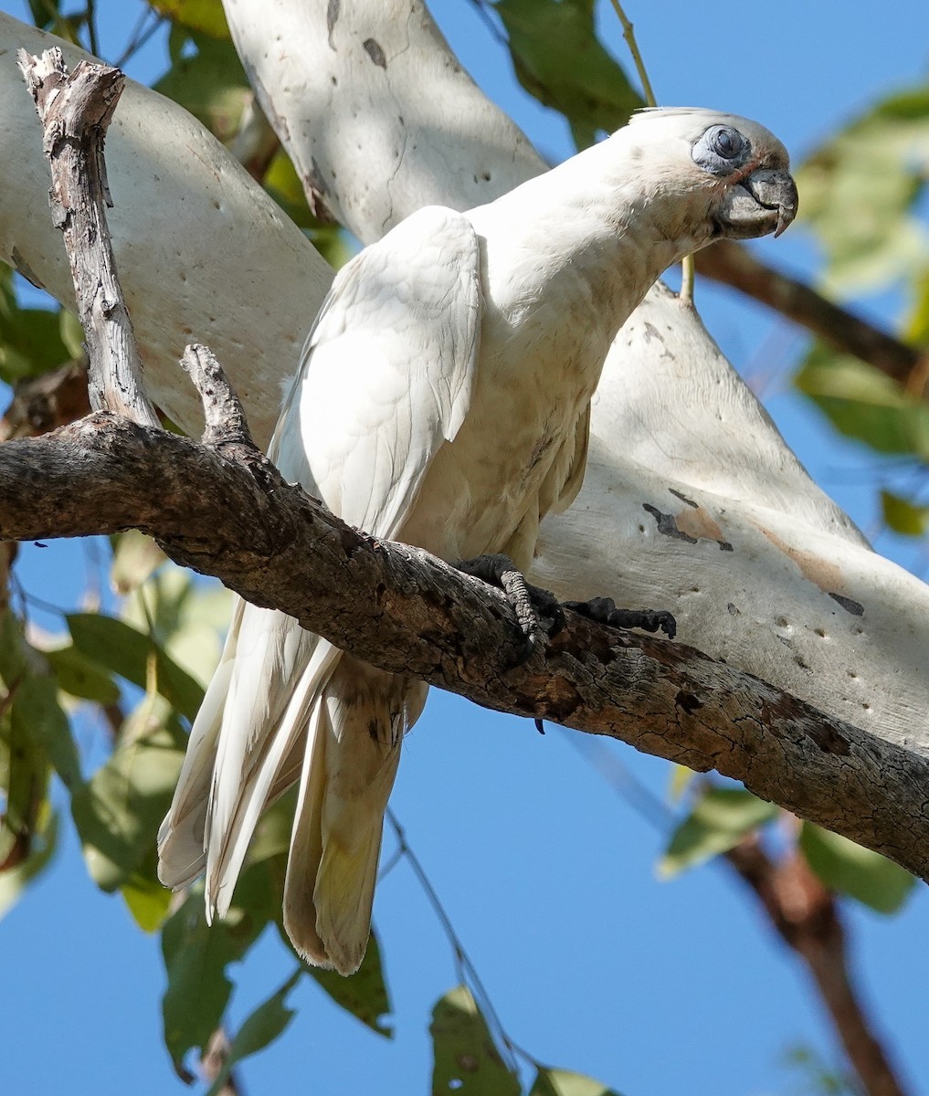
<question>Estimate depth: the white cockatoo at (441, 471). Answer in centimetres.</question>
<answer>74.8</answer>
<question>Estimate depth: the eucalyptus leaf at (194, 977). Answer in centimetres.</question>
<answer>82.5</answer>
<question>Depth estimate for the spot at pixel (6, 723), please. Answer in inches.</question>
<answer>36.5</answer>
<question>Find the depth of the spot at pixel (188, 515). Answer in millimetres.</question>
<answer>566</answer>
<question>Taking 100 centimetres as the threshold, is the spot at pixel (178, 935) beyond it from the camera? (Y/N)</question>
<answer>N</answer>
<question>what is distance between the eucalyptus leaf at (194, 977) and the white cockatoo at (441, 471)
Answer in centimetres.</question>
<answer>23.3</answer>
